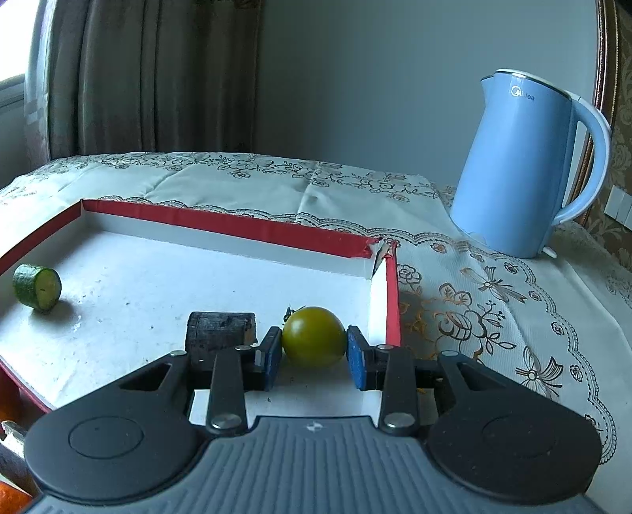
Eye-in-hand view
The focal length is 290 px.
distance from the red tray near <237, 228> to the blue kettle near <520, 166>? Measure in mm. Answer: 324
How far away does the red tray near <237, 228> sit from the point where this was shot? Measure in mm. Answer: 236
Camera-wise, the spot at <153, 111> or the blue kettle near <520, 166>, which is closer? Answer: blue kettle near <520, 166>
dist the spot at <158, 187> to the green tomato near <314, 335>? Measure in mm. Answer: 350
